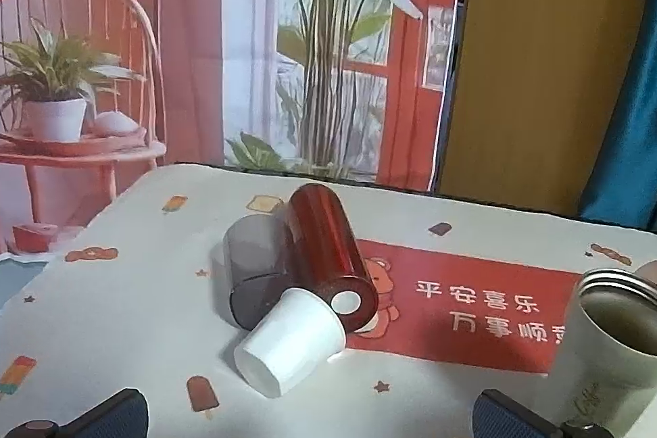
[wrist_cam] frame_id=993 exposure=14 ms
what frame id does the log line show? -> The frame id is 993.
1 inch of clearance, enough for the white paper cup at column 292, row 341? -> nope
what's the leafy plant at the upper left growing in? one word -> pot
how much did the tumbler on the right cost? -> can't tell from the photo
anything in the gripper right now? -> no, nothing held
